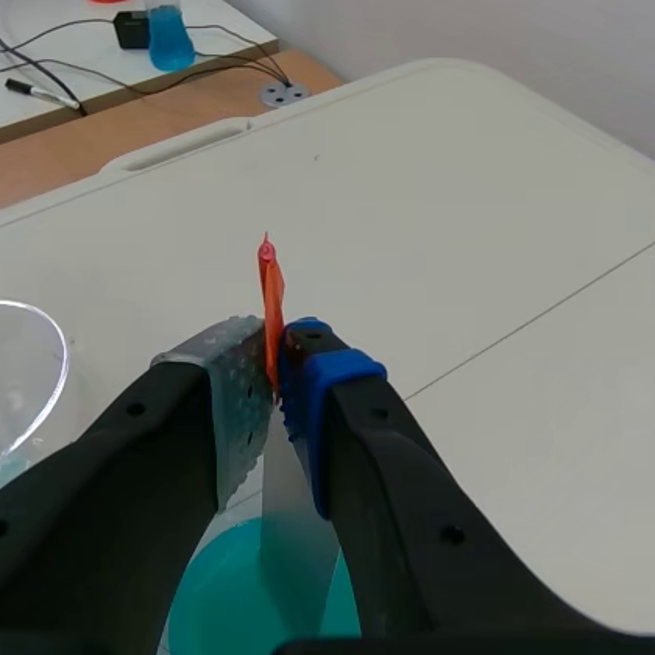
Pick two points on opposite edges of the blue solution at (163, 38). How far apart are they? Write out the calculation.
Actual size ~ 5.7 cm
Endpoints: (149, 39), (188, 37)
Apparent size = sqrt((188 - 149)**2 + (39 - 37)**2) = 39 px
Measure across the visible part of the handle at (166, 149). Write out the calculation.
Actual size ~ 12.1 cm
Endpoints: (103, 172), (251, 120)
Apparent size = sqrt((251 - 103)**2 + (172 - 120)**2) = 157 px
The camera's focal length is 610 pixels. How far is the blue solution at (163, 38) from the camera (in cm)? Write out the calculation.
Distance = focal length * actual size / apparent size = 610 * 5.7 / 39 = 89.2 cm
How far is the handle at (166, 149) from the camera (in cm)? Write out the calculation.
Distance = focal length * actual size / apparent size = 610 * 12.1 / 157 = 47.0 cm
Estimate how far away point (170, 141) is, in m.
0.468
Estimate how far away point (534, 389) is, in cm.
32.2
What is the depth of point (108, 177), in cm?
42.3
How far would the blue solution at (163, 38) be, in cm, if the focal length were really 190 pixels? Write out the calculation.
Distance = focal length * actual size / apparent size = 190 * 5.7 / 39 = 27.8 cm
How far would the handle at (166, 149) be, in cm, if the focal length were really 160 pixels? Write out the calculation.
Distance = focal length * actual size / apparent size = 160 * 12.1 / 157 = 12.3 cm
